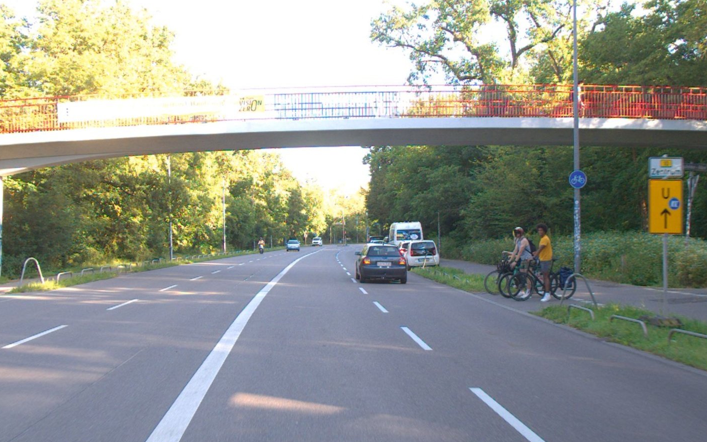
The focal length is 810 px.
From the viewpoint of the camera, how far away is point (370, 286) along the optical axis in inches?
1055

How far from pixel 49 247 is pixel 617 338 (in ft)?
95.0

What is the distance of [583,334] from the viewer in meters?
13.8

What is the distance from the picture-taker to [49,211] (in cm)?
3664

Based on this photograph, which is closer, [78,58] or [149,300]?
[149,300]

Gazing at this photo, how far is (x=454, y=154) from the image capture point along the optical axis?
56660 mm

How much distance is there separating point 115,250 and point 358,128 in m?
27.1

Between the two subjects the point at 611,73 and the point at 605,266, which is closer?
the point at 605,266

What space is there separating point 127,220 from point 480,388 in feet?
158

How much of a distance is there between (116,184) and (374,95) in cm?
2415

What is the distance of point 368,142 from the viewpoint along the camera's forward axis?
3337cm

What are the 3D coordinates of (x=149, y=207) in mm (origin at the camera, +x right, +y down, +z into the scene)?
(-15324, -942, 59859)

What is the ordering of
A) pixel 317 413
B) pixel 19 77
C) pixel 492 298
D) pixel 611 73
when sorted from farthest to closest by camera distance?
pixel 611 73, pixel 19 77, pixel 492 298, pixel 317 413

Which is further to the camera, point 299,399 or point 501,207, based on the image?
point 501,207

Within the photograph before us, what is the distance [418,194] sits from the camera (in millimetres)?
52498

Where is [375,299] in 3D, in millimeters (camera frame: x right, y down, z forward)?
(579, 1952, 21046)

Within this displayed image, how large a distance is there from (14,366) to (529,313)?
11271 millimetres

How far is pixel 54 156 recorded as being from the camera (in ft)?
104

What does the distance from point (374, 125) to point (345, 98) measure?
1549mm

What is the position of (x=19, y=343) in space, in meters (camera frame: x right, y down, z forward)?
(-4.84, 1.69, 11.46)

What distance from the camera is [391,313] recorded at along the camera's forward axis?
55.7 feet

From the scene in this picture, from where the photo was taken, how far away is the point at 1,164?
31717 millimetres

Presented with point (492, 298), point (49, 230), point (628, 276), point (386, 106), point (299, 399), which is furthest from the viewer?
point (49, 230)
